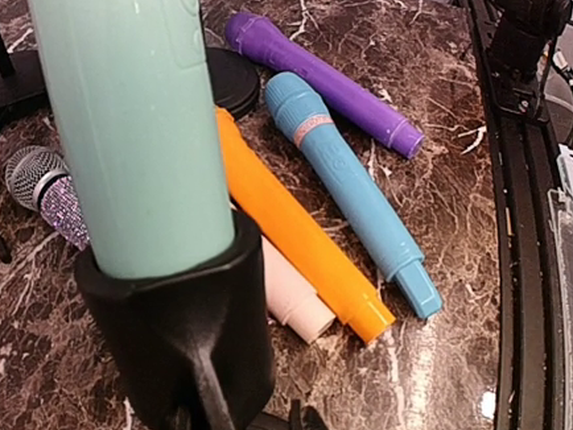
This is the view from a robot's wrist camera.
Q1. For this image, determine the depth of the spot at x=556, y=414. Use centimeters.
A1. 26.3 cm.

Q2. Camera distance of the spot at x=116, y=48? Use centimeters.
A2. 7.0 cm.

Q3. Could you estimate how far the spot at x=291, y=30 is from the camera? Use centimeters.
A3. 50.1 cm.

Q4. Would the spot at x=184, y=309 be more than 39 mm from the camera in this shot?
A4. Yes.

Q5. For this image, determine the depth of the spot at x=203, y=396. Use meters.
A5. 0.083 m.

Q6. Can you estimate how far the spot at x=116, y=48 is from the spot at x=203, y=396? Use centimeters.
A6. 6.7 cm.

